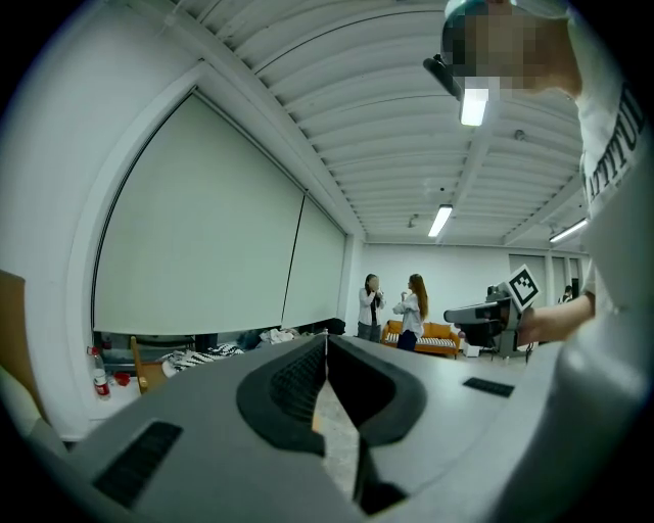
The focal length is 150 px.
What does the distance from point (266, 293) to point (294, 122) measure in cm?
195.2

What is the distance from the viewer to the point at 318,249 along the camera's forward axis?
2.552 m

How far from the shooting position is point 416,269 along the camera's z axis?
3799 mm

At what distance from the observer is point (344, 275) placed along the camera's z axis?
3477mm

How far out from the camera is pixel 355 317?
12.590 feet

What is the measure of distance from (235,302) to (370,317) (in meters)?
1.895

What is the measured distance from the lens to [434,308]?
3.380 m

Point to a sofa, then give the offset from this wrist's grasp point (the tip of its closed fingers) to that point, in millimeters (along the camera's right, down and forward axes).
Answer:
(433, 334), offset (2583, 1745, 3015)

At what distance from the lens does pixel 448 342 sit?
2.691 m

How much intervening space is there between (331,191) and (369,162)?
745 millimetres

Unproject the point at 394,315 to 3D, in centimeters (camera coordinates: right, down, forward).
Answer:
(176.5, 142.0, 372.5)

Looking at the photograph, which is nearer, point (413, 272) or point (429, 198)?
point (429, 198)

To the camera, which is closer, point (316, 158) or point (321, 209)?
point (316, 158)

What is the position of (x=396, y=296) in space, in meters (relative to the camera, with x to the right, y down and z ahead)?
(1.836, 0.949, 3.816)

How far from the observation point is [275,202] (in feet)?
5.451

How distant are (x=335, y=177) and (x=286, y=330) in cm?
231.0

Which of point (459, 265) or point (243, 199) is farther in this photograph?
point (459, 265)

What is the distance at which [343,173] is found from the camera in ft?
7.006
